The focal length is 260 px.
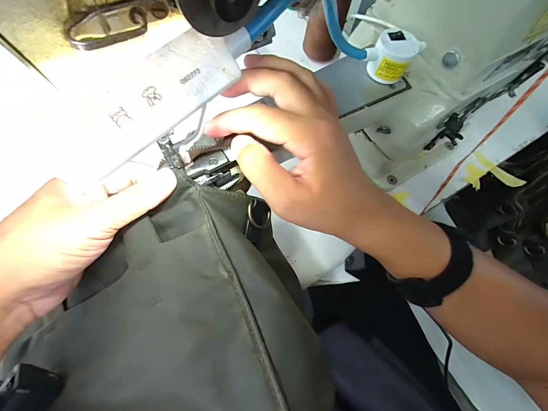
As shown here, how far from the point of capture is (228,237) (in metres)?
0.188

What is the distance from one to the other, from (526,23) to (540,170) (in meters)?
0.336

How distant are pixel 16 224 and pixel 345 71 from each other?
0.288m

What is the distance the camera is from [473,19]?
21.3cm

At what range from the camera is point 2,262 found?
14.5 cm

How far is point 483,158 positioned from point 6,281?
0.568 meters

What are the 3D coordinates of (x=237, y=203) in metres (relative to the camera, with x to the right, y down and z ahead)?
(-0.030, -0.002, 0.216)

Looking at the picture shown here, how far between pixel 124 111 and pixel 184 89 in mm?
22

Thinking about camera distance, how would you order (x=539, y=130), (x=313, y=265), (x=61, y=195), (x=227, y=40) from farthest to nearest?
(x=539, y=130) > (x=313, y=265) > (x=61, y=195) > (x=227, y=40)

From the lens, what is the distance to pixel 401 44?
0.757ft

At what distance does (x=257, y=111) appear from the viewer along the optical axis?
174 millimetres

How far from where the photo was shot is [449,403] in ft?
1.249

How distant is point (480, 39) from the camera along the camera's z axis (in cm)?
21.4

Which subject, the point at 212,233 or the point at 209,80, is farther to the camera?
the point at 212,233

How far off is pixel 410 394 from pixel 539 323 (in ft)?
0.693

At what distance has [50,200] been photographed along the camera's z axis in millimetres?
175

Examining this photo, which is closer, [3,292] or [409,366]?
[3,292]

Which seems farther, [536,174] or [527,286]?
[536,174]

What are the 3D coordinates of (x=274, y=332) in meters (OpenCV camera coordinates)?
(0.000, 0.077, 0.159)

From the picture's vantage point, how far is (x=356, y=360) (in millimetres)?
403

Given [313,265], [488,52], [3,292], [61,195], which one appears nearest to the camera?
[3,292]

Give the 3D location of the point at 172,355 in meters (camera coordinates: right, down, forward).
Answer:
(-0.061, 0.091, 0.158)

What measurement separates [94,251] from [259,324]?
0.119 m
